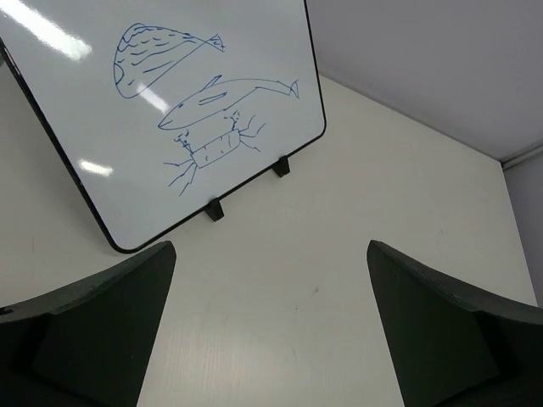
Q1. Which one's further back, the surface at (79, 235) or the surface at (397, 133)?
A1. the surface at (397, 133)

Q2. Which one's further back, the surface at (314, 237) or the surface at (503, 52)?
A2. the surface at (503, 52)

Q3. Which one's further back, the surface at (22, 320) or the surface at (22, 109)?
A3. the surface at (22, 109)

